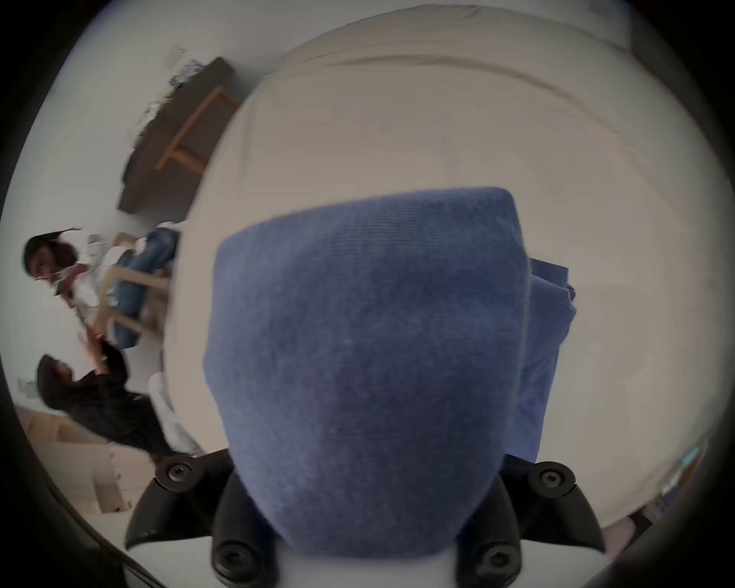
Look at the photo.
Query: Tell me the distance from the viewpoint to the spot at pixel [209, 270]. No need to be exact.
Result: 29cm
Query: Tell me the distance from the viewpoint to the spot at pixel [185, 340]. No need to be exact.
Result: 30cm
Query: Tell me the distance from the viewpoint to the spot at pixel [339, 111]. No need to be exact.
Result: 24cm
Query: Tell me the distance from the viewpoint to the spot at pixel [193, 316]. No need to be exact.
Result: 30cm
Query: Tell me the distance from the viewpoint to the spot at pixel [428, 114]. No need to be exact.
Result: 19cm
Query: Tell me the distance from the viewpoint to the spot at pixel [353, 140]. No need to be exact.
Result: 22cm
